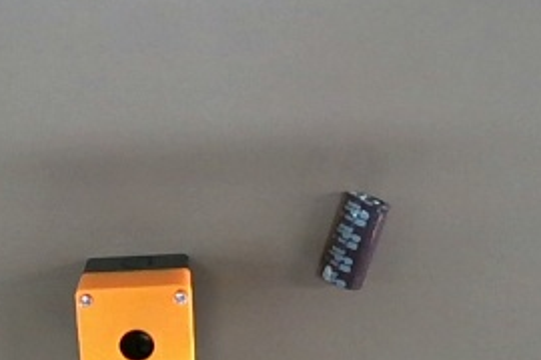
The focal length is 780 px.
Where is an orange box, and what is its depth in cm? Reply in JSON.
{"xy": [137, 327], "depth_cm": 48.5}
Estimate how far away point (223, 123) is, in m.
0.522
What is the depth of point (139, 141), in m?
0.523
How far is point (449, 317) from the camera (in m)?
0.561
